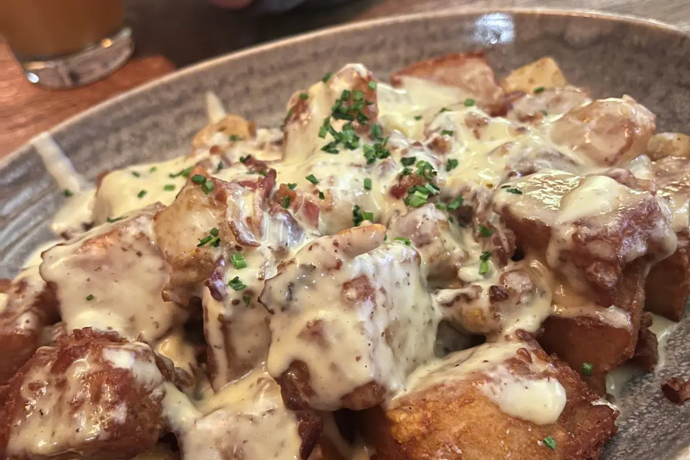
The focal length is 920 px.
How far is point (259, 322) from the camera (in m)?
0.30
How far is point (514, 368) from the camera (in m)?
0.29
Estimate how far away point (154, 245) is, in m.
0.32
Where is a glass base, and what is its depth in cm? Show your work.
Position in the image: (80, 62)
Edge pixels: (28, 79), (133, 46)
Apparent span = √((133 − 28)² + (79 − 46)²) = 110 px
Real span ≈ 5.8 cm
Distance from the camera = focal length × real span / apparent span = 920 × 5.8 / 110 = 48.5 cm
